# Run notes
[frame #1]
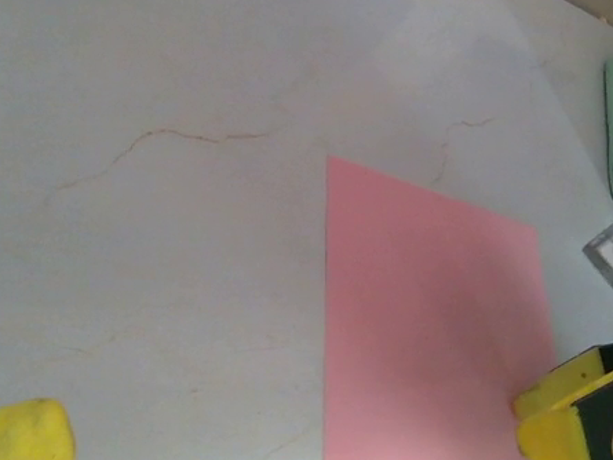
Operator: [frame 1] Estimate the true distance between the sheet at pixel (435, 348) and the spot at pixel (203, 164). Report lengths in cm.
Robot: About 17.4cm.
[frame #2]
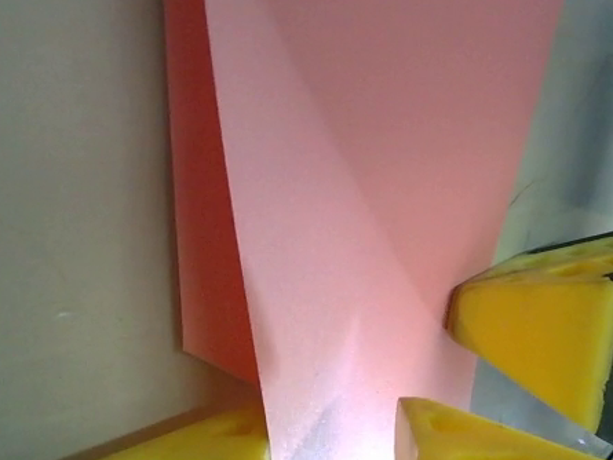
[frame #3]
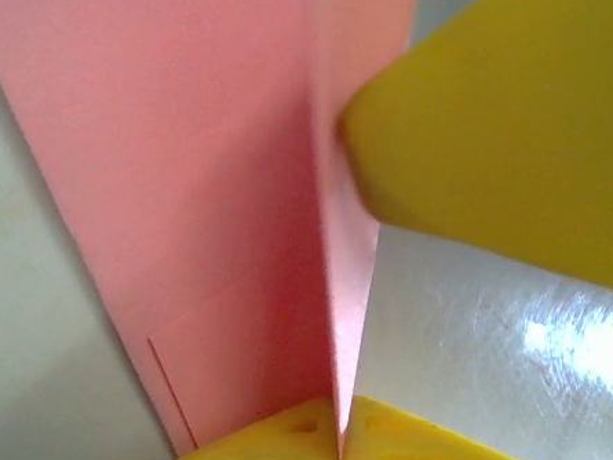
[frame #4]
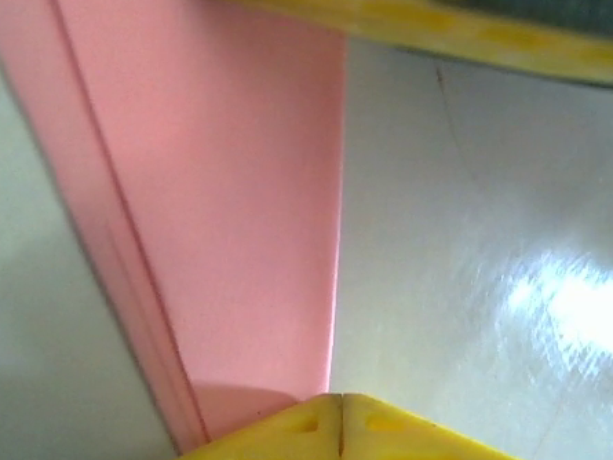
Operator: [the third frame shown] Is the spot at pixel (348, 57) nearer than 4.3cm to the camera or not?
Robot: nope
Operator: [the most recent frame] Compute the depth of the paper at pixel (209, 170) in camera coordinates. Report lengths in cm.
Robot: That's 7.7cm.
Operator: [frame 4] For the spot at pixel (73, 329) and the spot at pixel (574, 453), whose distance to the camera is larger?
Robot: The spot at pixel (574, 453) is further away.
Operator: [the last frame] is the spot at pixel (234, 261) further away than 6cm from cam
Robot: yep
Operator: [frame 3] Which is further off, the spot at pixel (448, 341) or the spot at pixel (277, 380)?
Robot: The spot at pixel (448, 341).
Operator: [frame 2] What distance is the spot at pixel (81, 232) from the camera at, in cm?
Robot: Somewhere near 6.9cm.
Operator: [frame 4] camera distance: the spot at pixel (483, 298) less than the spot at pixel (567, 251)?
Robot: yep
